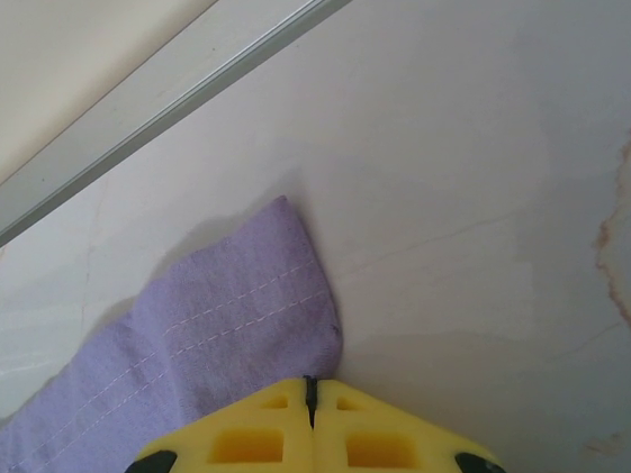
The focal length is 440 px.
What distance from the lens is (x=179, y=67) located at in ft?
0.421

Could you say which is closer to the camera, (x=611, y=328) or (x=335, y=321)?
(x=611, y=328)

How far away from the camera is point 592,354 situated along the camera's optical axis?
7.3cm

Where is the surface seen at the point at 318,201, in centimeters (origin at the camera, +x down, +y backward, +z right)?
(-0.8, -9.9, 0.1)

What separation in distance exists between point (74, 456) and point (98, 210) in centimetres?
7.8

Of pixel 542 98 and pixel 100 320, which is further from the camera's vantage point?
pixel 100 320

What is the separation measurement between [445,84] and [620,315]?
0.165 ft

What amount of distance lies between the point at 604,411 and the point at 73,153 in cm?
16.8

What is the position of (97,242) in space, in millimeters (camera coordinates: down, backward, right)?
(2, -139, -69)

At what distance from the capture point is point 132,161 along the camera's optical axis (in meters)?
0.130

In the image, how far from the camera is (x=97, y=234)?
0.139 metres

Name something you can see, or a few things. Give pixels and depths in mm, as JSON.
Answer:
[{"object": "metal rail", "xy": [176, 87], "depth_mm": 128}, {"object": "stitched sleeve hem", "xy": [210, 311], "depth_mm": 107}]

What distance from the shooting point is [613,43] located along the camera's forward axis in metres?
0.072

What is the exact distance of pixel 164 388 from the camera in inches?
4.55

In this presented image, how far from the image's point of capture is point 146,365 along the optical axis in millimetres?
120

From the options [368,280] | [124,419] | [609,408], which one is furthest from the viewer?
[124,419]

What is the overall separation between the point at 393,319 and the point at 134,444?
84mm

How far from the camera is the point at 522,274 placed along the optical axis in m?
0.078
